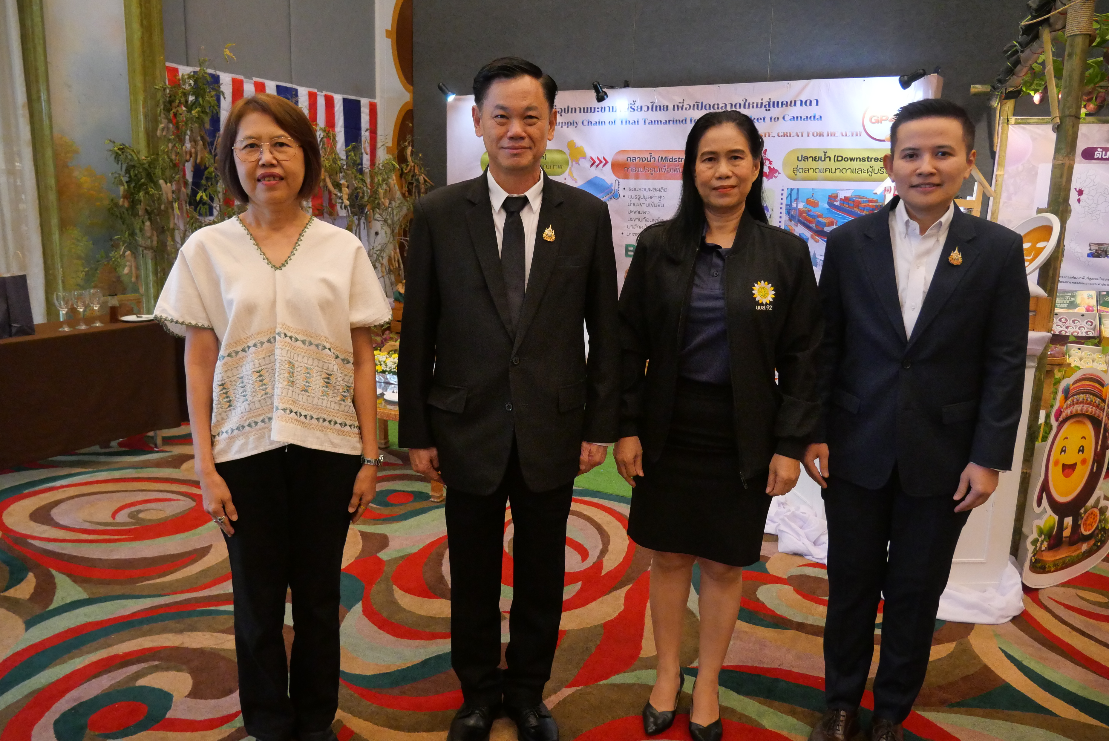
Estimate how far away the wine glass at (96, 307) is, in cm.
417.0
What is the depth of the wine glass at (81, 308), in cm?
403.0
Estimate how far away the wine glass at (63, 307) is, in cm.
390.0
